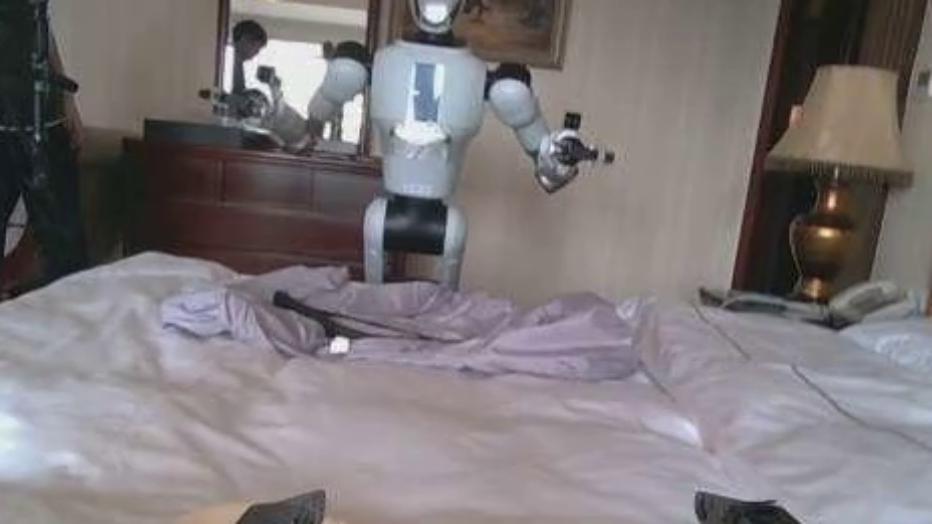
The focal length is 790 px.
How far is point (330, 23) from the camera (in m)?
3.50
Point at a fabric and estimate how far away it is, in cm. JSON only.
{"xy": [414, 322], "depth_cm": 137.2}
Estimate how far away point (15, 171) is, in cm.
223.0
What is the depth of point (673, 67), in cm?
364.0
